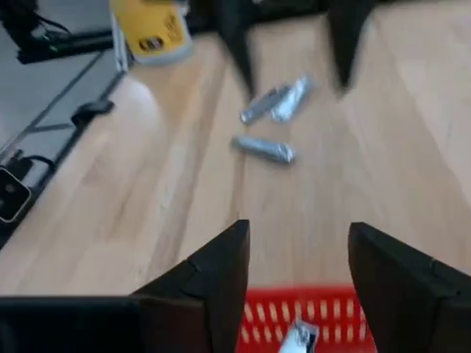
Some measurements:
1. distance from fingertips to the small silvery packet at (287, 107)?
The separation between the fingertips and the small silvery packet at (287, 107) measures 0.285m.
